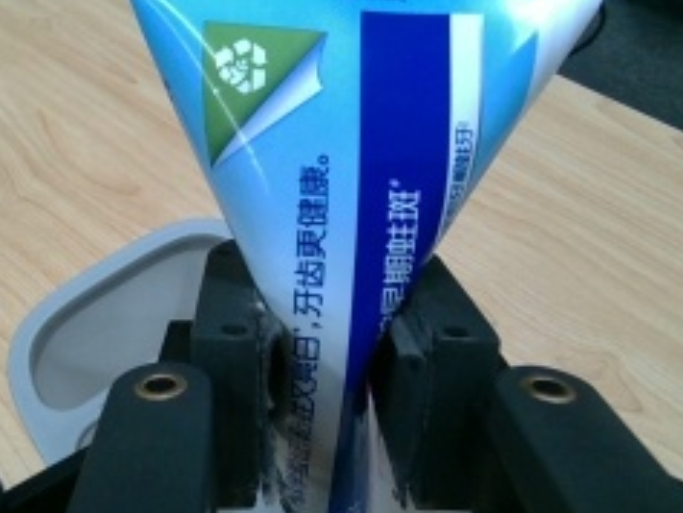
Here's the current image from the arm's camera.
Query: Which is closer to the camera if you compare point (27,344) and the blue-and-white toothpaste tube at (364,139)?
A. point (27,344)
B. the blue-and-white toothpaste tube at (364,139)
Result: B
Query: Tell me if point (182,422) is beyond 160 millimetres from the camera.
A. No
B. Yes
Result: A
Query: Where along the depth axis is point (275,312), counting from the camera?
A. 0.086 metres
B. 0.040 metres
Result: A
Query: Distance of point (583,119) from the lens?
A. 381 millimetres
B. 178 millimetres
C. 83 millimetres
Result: A
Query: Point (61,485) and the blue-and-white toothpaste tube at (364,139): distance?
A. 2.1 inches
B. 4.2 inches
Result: A
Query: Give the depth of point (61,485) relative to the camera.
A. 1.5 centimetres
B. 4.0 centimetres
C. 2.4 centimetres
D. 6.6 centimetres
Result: D
